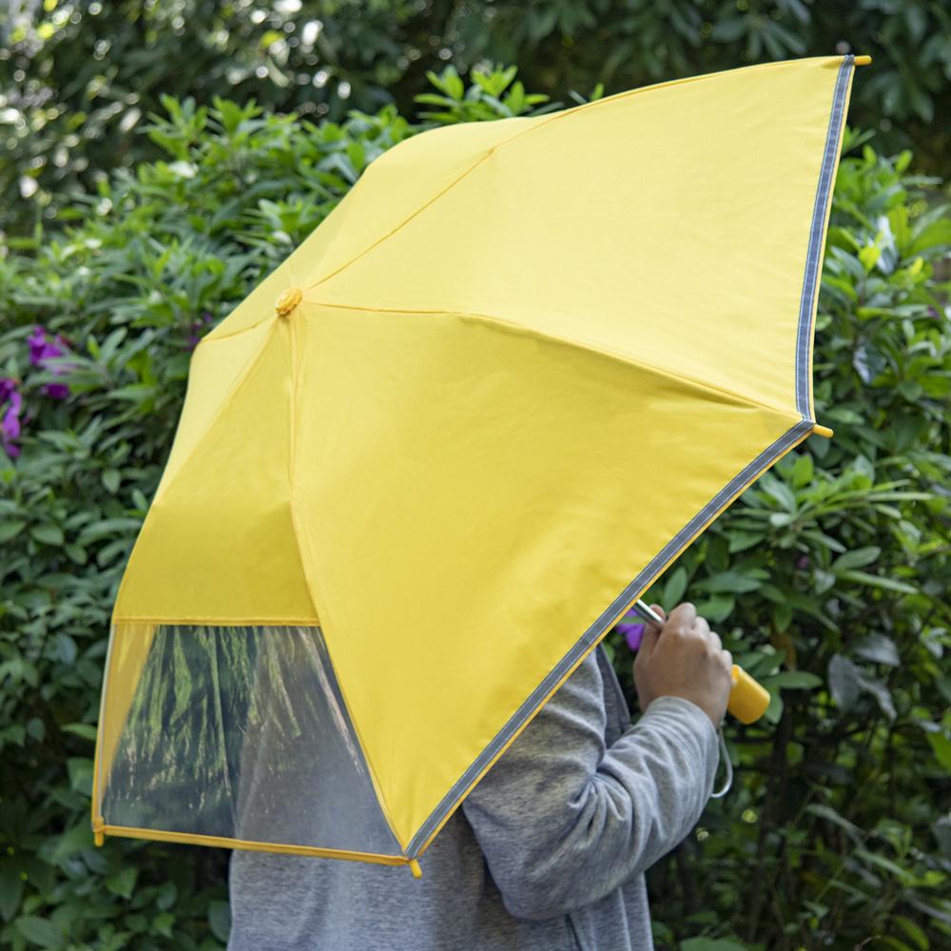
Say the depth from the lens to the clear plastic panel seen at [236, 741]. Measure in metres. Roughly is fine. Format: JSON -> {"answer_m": 1.8}
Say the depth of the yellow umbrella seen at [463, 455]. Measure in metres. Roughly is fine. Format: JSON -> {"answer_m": 1.6}
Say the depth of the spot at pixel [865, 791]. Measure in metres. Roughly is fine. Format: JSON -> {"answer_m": 2.5}
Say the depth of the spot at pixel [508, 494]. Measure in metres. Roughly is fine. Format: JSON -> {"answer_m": 1.6}
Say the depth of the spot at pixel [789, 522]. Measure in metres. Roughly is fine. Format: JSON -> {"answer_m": 2.1}
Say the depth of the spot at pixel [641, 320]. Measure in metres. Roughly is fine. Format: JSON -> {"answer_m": 1.6}
